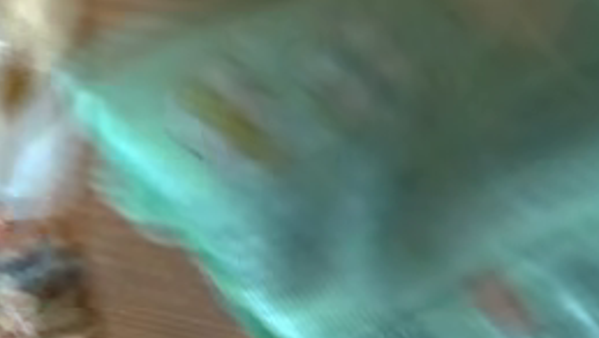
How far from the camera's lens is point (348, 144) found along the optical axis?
0.121 metres

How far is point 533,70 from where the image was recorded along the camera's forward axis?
10.2 centimetres

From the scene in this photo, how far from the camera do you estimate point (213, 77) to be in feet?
0.401

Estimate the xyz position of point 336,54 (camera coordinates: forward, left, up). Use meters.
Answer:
(0.113, -0.006, 0.017)

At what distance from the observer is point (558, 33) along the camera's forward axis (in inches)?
3.86

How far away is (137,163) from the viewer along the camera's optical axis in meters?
0.140

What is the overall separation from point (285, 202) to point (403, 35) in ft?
0.128

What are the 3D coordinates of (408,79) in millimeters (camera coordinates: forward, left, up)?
(111, -16, 13)

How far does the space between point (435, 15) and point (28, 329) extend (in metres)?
0.113

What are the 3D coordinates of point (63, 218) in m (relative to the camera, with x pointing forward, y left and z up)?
(0.154, 0.047, -0.010)

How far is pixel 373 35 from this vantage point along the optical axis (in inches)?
4.28

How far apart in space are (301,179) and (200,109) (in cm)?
2.1

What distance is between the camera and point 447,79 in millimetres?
108

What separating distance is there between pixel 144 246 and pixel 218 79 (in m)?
0.052

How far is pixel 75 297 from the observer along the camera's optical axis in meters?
0.171

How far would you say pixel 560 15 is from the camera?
9.7 centimetres
